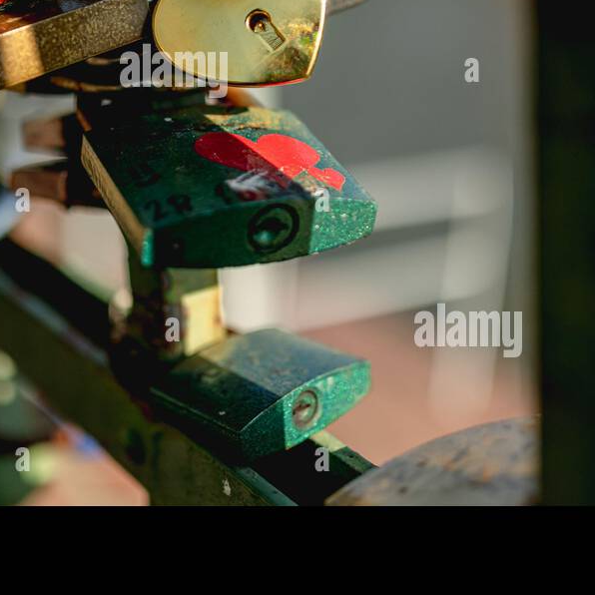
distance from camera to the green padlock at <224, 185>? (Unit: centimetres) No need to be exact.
39 centimetres
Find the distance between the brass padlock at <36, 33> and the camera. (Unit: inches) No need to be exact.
16 inches
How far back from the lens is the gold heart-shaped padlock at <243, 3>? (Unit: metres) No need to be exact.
0.39 metres
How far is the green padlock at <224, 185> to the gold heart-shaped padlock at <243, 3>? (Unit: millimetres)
38 millimetres
